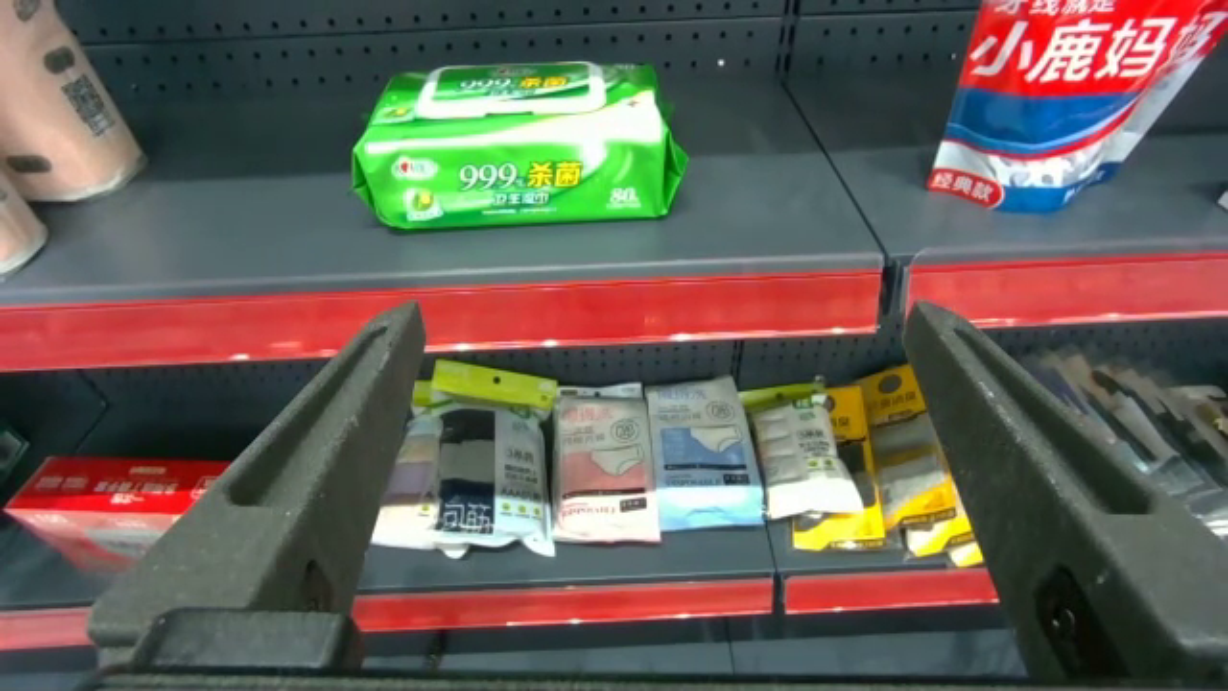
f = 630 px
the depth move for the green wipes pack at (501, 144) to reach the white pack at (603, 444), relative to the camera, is farther
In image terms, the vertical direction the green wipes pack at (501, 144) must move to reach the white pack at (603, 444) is down.
